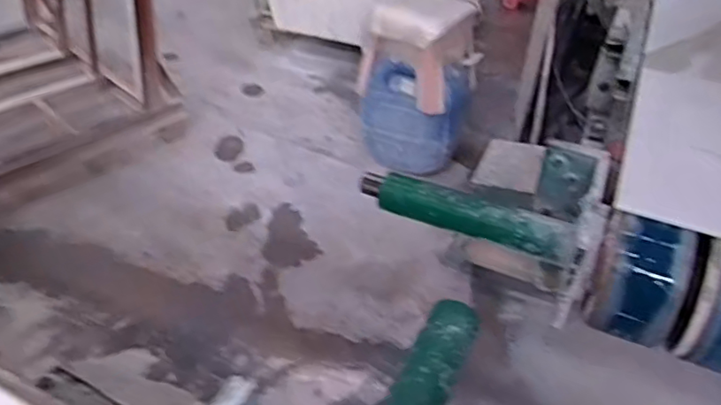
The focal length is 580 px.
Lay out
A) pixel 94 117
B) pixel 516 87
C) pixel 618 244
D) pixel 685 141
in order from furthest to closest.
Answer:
pixel 516 87 → pixel 94 117 → pixel 685 141 → pixel 618 244

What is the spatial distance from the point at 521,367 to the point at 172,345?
1008 millimetres

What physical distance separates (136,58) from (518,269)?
62.32 inches

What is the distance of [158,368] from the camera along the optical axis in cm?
158.1

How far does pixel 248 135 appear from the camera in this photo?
8.227ft

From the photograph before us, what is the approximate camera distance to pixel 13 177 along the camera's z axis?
82.64 inches

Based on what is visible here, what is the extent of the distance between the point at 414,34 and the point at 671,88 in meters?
0.885

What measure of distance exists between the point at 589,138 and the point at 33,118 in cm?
197.1

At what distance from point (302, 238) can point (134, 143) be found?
0.769 m

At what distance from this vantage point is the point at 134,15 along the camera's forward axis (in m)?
2.124

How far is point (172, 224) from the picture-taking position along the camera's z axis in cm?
202.0

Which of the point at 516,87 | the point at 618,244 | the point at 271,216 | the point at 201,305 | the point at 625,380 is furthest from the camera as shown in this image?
the point at 516,87

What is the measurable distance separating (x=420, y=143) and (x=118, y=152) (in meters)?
1.145

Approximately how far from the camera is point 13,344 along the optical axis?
1.688m

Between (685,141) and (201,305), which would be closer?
(685,141)

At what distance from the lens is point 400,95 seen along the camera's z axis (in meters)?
2.141

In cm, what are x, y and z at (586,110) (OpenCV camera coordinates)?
(85.8, -34.9, 215.9)

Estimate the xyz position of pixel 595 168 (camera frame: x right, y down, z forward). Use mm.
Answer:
(509, -74, 1235)

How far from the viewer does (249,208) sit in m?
2.125

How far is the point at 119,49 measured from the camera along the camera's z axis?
2441 mm

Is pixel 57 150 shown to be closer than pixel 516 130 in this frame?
Yes

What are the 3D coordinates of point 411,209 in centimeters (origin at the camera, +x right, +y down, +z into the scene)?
(11.1, 1.2, 124.3)

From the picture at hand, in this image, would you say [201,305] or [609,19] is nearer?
[201,305]
